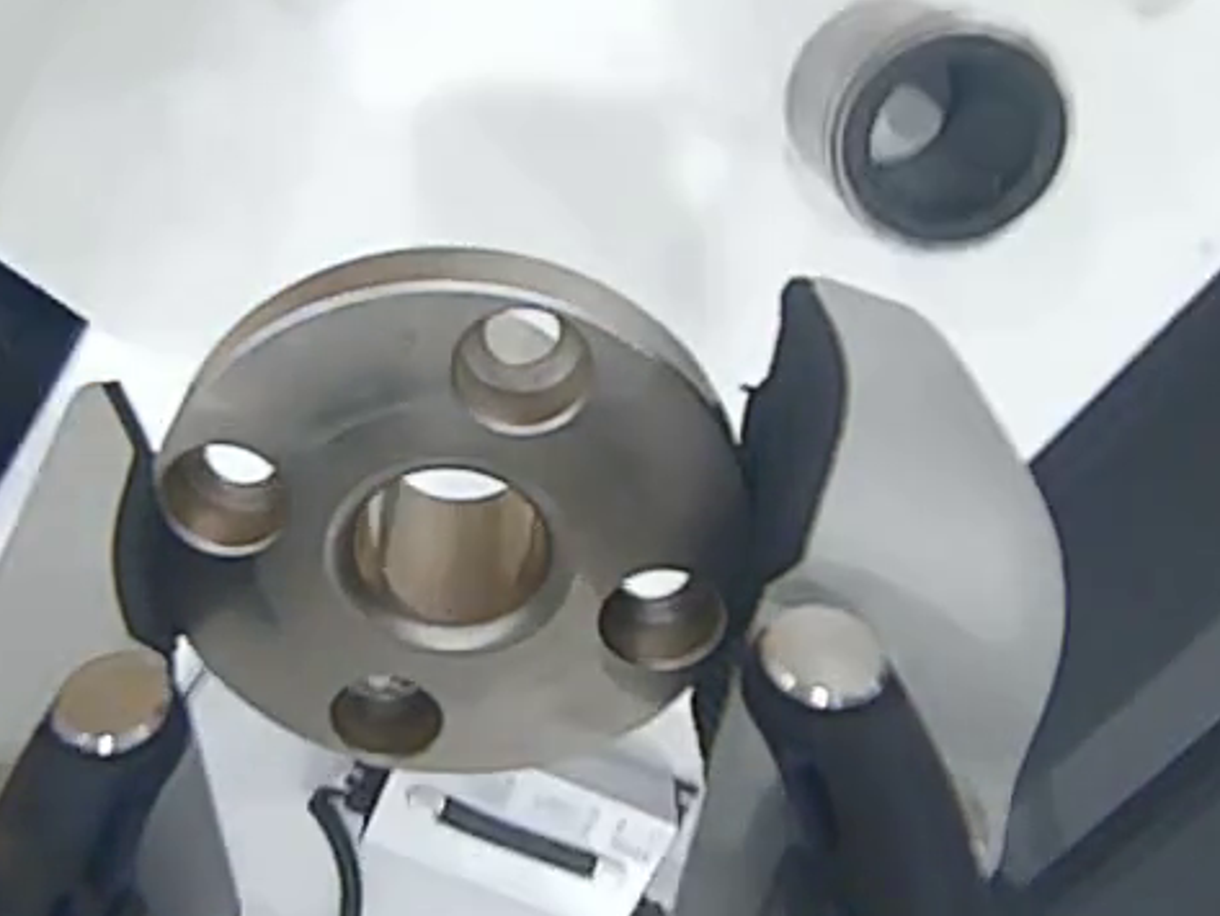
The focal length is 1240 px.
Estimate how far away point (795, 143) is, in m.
0.328
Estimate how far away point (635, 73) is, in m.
0.330
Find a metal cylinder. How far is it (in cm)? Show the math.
Pixel: (929, 117)
Endpoints: (892, 239), (955, 15)
Size in the image = sqrt((955 - 892)^2 + (239 - 15)^2) = 233 px
Physical size ≈ 4.8 cm
Distance = focal length * physical size / size in the image = 1240 * 4.8 / 233 = 25.5 cm
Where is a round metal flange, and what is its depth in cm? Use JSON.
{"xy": [447, 447], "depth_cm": 10.7}
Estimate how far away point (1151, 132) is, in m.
0.319
